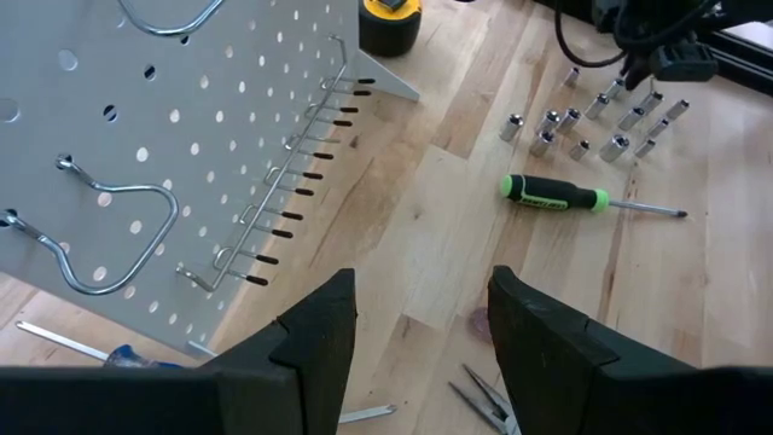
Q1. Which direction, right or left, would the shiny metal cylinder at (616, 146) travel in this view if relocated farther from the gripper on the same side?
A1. right

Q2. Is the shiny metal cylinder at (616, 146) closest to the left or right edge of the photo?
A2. right

